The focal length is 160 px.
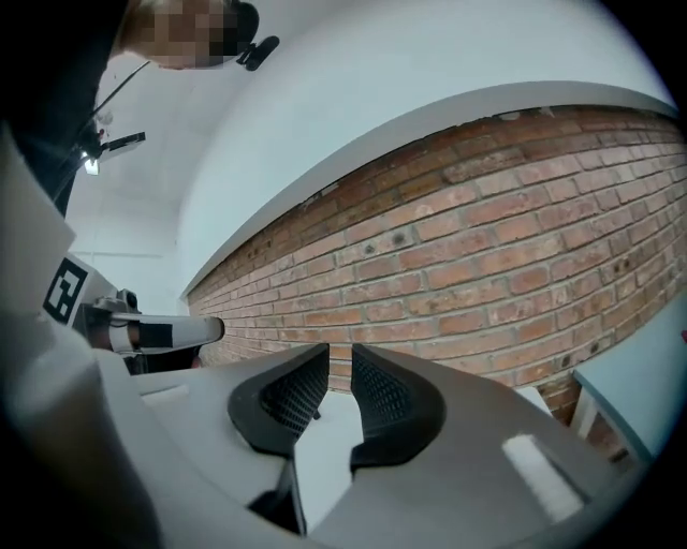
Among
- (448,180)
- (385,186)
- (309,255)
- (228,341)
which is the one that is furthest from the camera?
(228,341)

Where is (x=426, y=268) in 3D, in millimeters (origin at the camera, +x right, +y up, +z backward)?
(198, 1, -361)

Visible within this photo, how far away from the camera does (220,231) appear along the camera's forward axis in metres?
0.682

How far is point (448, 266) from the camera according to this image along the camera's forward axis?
1.101 ft

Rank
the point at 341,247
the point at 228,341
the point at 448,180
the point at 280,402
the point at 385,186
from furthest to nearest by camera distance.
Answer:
the point at 228,341, the point at 341,247, the point at 385,186, the point at 448,180, the point at 280,402

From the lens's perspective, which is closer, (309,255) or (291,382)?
(291,382)

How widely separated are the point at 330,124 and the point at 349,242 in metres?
0.331

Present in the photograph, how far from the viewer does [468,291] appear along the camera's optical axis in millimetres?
310

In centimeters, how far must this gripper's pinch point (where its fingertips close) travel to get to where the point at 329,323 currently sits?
41.7

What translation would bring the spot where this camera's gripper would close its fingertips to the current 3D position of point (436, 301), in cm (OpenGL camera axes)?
(22.6, -2.4, -24.0)

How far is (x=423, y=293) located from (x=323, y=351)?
33.5cm

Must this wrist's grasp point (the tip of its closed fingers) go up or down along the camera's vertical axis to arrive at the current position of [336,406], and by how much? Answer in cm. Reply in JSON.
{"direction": "down", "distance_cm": 36.2}

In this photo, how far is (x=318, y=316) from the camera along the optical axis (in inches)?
20.76

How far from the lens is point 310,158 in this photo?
1.213 feet

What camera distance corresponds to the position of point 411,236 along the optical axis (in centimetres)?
38.0

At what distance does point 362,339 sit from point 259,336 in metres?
0.568

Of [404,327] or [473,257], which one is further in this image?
[404,327]

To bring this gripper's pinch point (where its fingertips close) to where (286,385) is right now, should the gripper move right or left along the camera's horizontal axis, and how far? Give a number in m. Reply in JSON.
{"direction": "left", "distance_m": 0.022}

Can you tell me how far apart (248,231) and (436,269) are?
2.269 feet

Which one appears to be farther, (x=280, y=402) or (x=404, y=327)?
(x=404, y=327)

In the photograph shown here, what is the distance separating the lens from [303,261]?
0.567 metres

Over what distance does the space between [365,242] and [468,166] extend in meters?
0.336

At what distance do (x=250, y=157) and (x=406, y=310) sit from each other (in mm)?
821

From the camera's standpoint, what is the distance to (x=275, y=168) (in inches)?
17.65

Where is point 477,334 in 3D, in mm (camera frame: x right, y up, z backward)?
(306, -149, -294)

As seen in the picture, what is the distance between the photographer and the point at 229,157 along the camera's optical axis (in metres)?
0.718

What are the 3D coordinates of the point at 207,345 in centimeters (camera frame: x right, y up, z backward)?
(-140.3, -79.6, -129.4)
